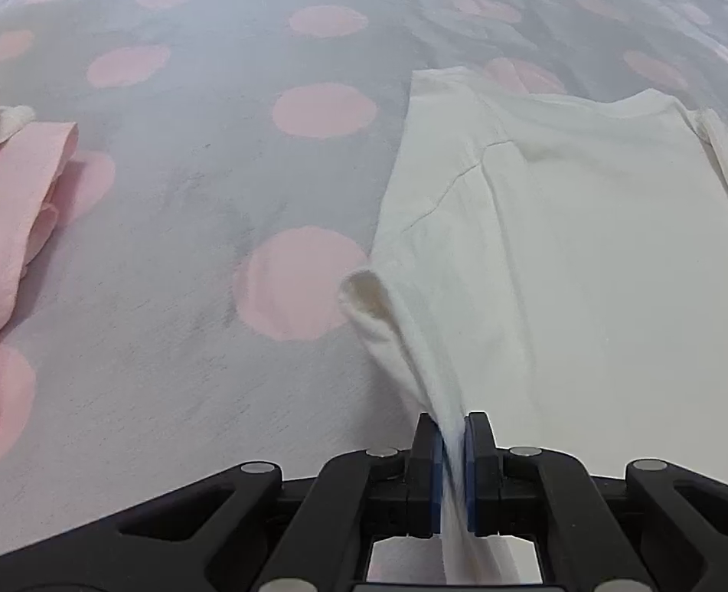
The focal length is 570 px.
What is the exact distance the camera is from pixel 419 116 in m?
0.356

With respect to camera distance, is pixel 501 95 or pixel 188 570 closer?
pixel 188 570

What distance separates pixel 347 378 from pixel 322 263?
6.9 centimetres

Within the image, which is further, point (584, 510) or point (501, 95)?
point (501, 95)

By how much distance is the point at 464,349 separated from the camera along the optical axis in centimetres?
25.9

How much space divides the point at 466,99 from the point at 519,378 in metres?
0.201

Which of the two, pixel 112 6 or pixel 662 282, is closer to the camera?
pixel 662 282

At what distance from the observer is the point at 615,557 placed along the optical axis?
64mm

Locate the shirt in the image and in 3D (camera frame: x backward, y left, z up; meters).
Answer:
(592, 240), at (-0.318, -0.134, 0.033)

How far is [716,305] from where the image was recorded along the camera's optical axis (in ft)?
0.970

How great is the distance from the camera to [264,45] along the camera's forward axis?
1.450 ft

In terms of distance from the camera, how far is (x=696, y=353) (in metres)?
0.273

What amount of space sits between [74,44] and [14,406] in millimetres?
362

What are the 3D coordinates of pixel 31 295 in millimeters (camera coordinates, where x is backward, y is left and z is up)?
(-277, 184, 0)

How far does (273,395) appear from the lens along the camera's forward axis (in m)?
0.253

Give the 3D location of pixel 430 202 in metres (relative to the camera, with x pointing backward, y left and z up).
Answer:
(-0.306, -0.035, 0.051)

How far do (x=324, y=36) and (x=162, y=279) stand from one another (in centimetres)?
27.9

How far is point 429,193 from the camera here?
12.23 inches
